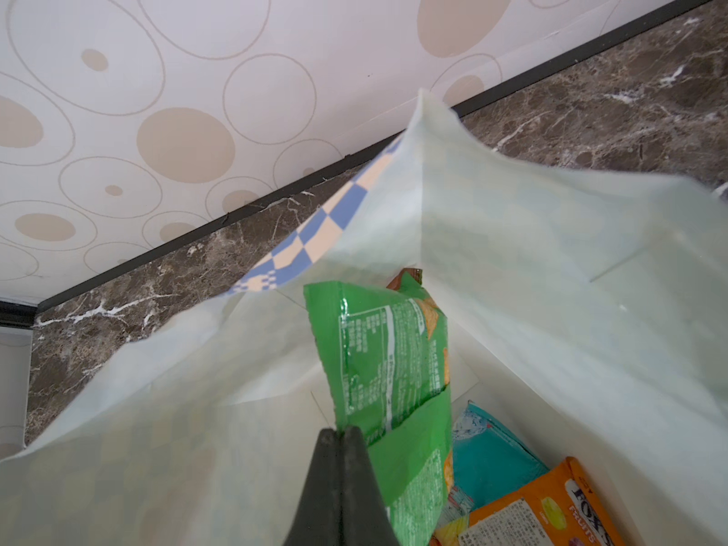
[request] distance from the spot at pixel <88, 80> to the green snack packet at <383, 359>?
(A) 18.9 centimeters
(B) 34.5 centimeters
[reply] B
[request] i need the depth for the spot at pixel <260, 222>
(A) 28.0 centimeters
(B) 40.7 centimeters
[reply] B
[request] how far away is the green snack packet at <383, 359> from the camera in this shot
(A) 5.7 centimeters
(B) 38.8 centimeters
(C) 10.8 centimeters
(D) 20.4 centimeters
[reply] C
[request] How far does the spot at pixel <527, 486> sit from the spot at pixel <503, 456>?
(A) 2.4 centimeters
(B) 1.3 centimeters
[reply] A
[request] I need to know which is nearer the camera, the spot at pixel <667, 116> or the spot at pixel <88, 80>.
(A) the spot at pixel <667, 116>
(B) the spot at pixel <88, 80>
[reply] B
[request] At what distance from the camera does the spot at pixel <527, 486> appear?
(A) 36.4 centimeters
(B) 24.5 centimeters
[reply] B
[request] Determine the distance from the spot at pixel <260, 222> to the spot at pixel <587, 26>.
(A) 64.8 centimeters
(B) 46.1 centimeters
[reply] B
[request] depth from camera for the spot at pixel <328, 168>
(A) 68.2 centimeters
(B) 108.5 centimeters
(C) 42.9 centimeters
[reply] C
